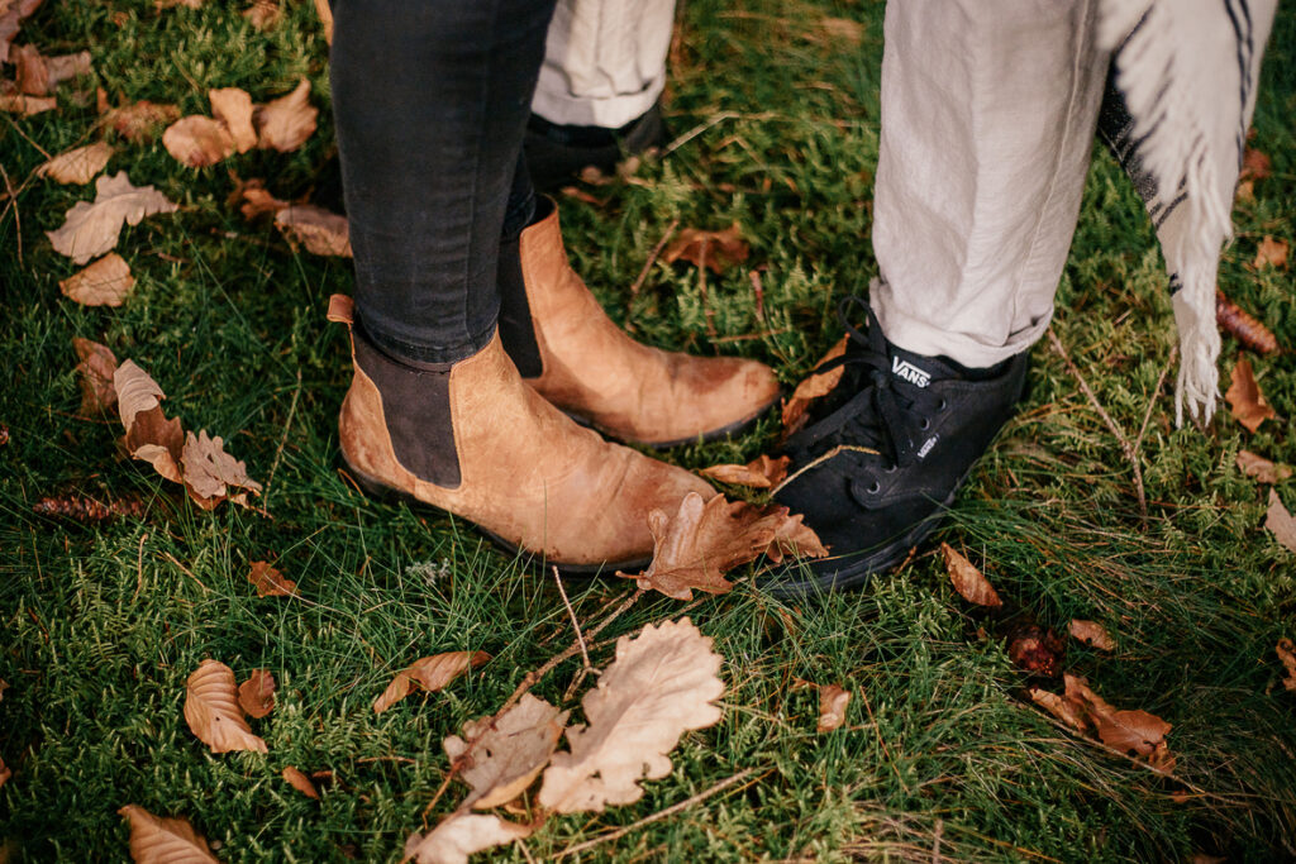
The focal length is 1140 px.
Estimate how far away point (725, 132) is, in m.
0.98
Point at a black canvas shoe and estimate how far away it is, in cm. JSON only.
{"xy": [887, 453], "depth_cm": 73.3}
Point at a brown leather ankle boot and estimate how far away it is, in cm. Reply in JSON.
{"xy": [501, 457], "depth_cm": 66.0}
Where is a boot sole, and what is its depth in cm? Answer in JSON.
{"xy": [495, 539], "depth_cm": 70.7}
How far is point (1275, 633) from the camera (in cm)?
68.2
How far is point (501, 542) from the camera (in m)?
0.70
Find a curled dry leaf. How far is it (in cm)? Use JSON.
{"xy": [718, 544], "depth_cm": 68.0}
